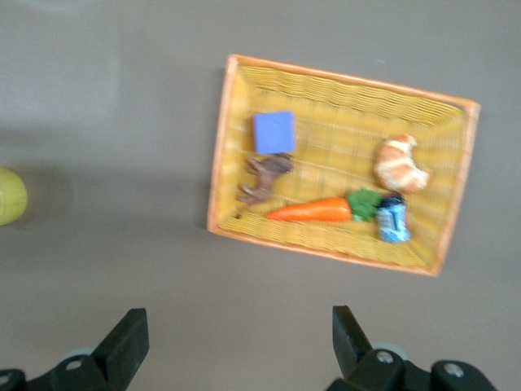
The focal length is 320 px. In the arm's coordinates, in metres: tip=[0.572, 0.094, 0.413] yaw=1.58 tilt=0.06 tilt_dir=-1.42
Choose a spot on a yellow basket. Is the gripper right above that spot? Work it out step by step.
Yellow basket: pixel (343, 81)
Going straight down, the gripper lands at: (266, 202)
Offset right in the picture ≈ 0.119 m
Offset up in the picture ≈ 0.192 m
Picture right, in the arm's axes = (cos(yaw), sin(yaw)) = (cos(1.58), sin(1.58)) = (-0.009, 1.000)
Picture up, in the arm's axes = (-sin(yaw), cos(yaw)) = (-1.000, -0.009)
Move = offset right × picture right + offset up × picture up = 0.119 × (-0.009, 1.000) + 0.192 × (-1.000, -0.009) = (-0.193, 0.117) m
Target = tip + move = (0.572, 0.094) + (-0.193, 0.117) = (0.379, 0.211) m
Length of the move = √((-0.193)² + 0.117²) = 0.226 m
Lined up (within 0.02 m)? 0.226 ≥ 0.02, so no
